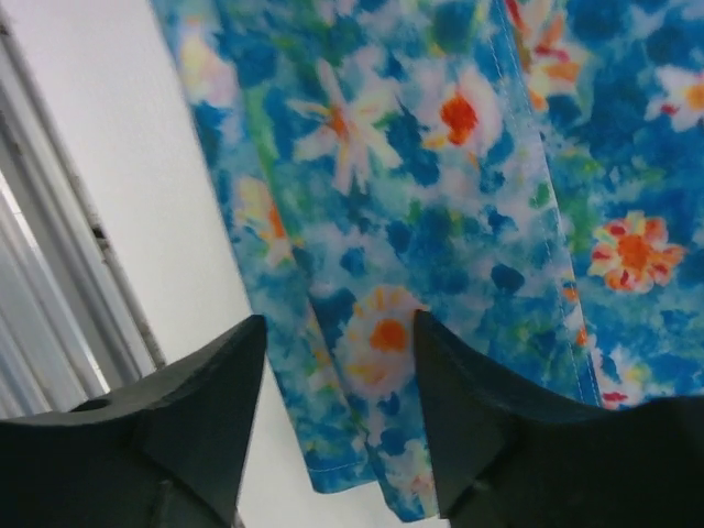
Under 20 cm from the camera, the spot at column 367, row 282?

Yes

Which is at less depth: the spot at column 1, row 306 or the spot at column 201, row 377?

The spot at column 201, row 377

What's the camera's distance to the spot at column 164, row 123? Roughly is fine.

18 cm

Give the depth of the spot at column 525, row 53 relative to the camera. Roughly is fine.

12 cm

Find the distance between the spot at column 239, row 26 and the camera. Roughly is fine.

13 cm

How far does the spot at column 201, row 377 sit from the spot at column 525, row 53? Roughly is fine.

12 cm

How far does the camera sit from the spot at column 43, row 396? Roughly is fine.

24 cm

